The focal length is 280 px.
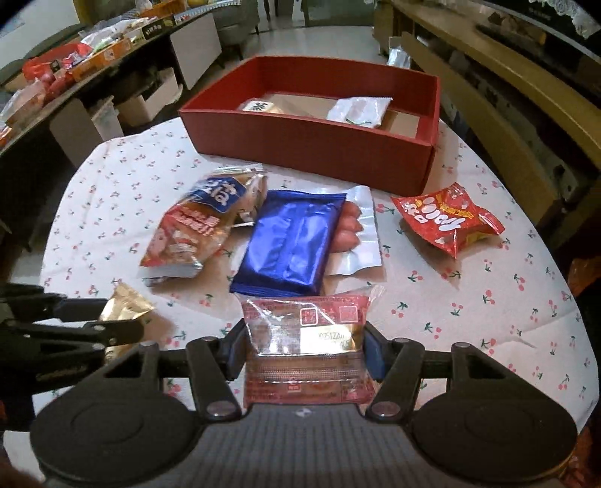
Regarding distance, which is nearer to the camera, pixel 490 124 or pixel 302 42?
pixel 490 124

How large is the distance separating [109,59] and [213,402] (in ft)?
2.788

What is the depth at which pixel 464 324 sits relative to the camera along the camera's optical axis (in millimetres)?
193

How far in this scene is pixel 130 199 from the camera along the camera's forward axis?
0.303 m

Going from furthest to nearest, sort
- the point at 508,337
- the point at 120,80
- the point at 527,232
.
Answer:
the point at 120,80 > the point at 527,232 > the point at 508,337

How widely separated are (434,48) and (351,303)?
66.3 centimetres

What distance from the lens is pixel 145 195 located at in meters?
0.302

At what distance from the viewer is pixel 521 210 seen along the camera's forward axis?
0.246m

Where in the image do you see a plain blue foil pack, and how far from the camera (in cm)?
(291, 244), 22.0 cm

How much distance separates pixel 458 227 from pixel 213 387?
0.707 feet

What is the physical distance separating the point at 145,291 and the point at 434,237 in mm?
262

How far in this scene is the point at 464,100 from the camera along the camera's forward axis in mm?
350

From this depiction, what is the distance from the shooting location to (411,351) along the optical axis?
0.085 metres

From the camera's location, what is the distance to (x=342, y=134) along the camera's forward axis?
0.231m

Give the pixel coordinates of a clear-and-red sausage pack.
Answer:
(306,349)

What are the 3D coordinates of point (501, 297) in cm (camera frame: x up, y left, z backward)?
(-3.1, -17.3, -20.0)

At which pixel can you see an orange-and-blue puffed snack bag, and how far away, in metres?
[203,225], 0.230 metres

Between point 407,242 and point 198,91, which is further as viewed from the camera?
point 198,91

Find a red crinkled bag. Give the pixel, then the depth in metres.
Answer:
[447,222], 0.221 metres

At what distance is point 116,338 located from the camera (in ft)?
0.481

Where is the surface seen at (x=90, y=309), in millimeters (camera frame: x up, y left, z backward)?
(-38, 173, -177)

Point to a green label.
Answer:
[258, 106]
